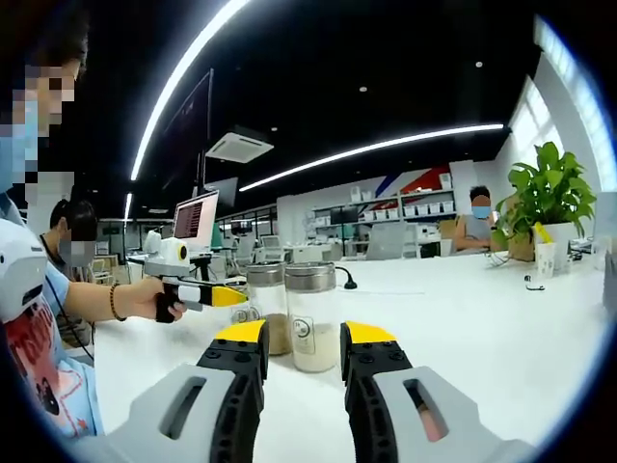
does the point at x=280, y=376 sit further than 0.14 metres away from the lens
Answer: yes
Of the point at x=373, y=277 and the point at x=326, y=158, which is a longer way from the camera? Answer in a sentence.
Answer: Ranking the point at x=373, y=277 and the point at x=326, y=158 by depth, the farther comes out as the point at x=326, y=158.
From this vantage point, how far off is the point at x=400, y=367? Use meters. Answer in a sentence.
Answer: Seen from the camera, the point at x=400, y=367 lies at a depth of 0.06 metres.
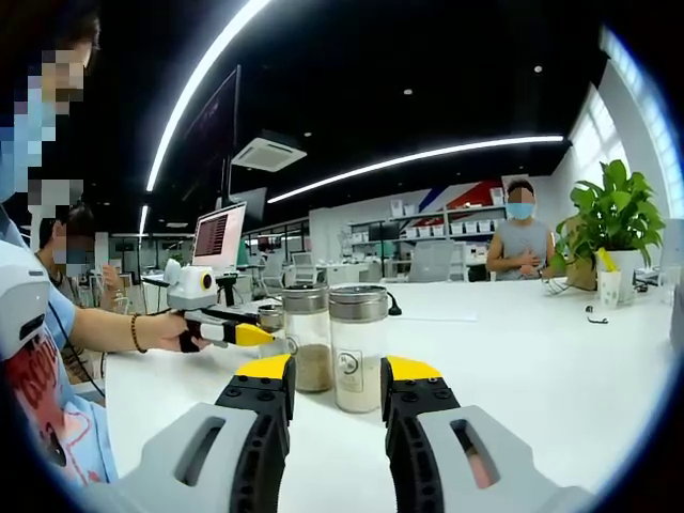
does the point at x=199, y=207 sit further than 2 metres away from the lens
Answer: yes
Of the point at x=532, y=229 and the point at x=300, y=246, which is a longer way from the camera? Answer in a sentence.
Answer: Ranking the point at x=532, y=229 and the point at x=300, y=246 by depth, the farther comes out as the point at x=300, y=246.
From this vantage point, how far off is the point at x=237, y=154? Use meters. Answer in a sentence.
Answer: Seen from the camera, the point at x=237, y=154 lies at a depth of 2.84 metres.
